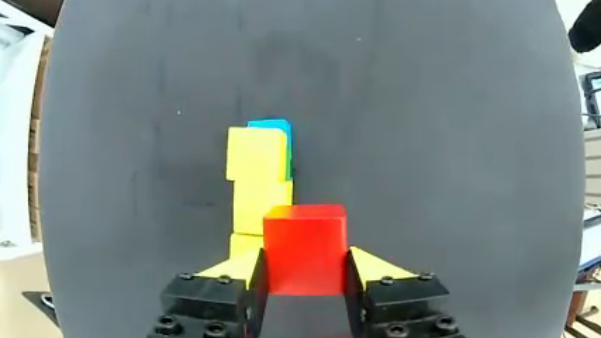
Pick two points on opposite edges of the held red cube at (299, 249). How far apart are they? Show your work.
Real size ≈ 3.1 cm
Endpoints: (263, 249), (348, 249)
Size in pixels = 348 − 263 = 85 px
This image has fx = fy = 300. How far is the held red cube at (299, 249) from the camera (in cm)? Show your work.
Distance from the camera = focal length × real size ÷ size in pixels = 300 × 3.1 ÷ 85 = 10.9 cm
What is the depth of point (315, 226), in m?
0.102
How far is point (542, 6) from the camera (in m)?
0.248
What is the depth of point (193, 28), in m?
0.273
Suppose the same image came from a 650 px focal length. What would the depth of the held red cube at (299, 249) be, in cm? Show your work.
Distance from the camera = focal length × real size ÷ size in pixels = 650 × 3.1 ÷ 85 = 23.7 cm
